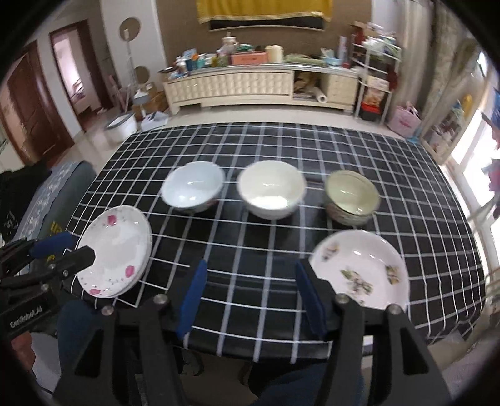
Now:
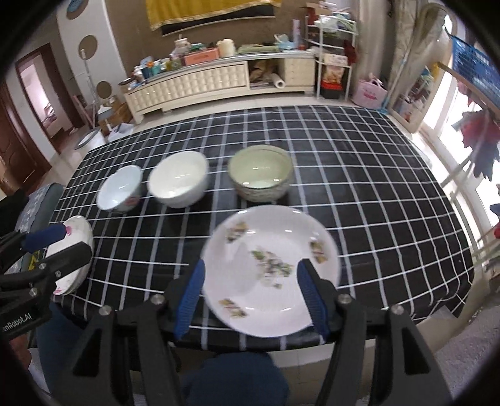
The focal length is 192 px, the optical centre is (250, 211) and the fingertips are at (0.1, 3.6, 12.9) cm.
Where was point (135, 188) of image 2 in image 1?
[219, 187]
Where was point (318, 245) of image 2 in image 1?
[392, 268]
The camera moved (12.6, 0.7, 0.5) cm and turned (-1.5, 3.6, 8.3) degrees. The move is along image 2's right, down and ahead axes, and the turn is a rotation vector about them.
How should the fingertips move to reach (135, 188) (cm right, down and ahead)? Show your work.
Same point in image 1: (219, 187)
Lens distortion: too large to triangulate
Estimated depth: about 28.6 cm
Right of the camera: about -19.8 cm
Down from the camera: about -4.1 cm
Offset = (right, down, depth) - fingertips = (-19.8, -4.1, 28.6) - (0.1, 3.6, 12.9) = (-19.9, -7.7, 15.7) cm
Between the fingers? no
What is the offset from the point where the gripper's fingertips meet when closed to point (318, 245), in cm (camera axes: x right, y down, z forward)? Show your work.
Same point in image 1: (392, 268)
Lens distortion: too large to triangulate
Estimated depth: about 23.6 cm
Right of the camera: about 8.9 cm
Down from the camera: about 4.3 cm
Offset = (right, down, depth) - fingertips = (8.9, 4.3, 23.6) - (0.1, 3.6, 12.9) = (8.8, 0.7, 10.7) cm
Between the fingers? no
